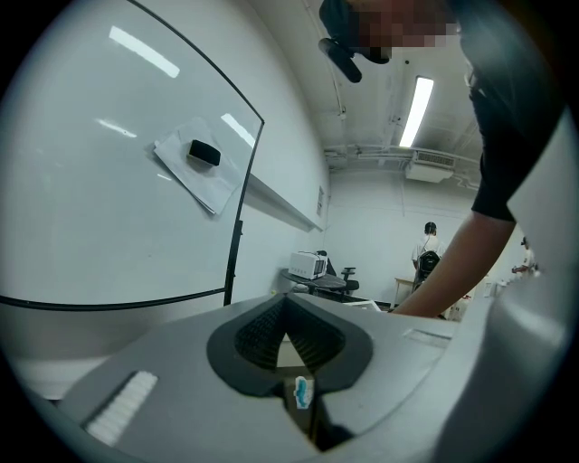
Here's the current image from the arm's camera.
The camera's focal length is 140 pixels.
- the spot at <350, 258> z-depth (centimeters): 290
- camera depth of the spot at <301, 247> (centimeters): 229
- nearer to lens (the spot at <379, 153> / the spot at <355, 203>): spot at <379, 153>
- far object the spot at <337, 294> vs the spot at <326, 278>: spot at <337, 294>
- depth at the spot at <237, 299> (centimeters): 103
